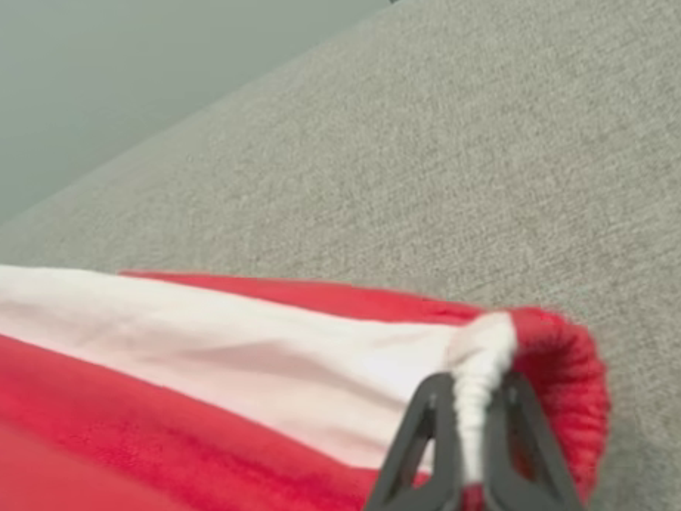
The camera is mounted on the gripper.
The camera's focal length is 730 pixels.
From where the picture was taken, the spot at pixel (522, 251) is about 0.154 meters away.
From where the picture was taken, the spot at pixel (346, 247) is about 0.191 meters away.
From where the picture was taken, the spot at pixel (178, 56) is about 0.685 meters away.
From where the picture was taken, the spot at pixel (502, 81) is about 0.209 meters away.
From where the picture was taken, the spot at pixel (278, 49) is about 0.676 meters away.
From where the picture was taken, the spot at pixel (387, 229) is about 0.187 meters away.
